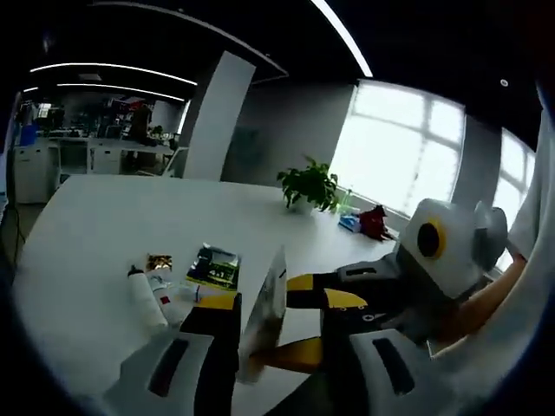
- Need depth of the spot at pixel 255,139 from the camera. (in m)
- About 3.474 m
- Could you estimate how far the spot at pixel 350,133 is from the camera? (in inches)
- About 93.9 in
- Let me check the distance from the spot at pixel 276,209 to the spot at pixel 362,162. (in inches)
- About 71.0 in
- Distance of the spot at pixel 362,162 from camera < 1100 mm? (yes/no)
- No
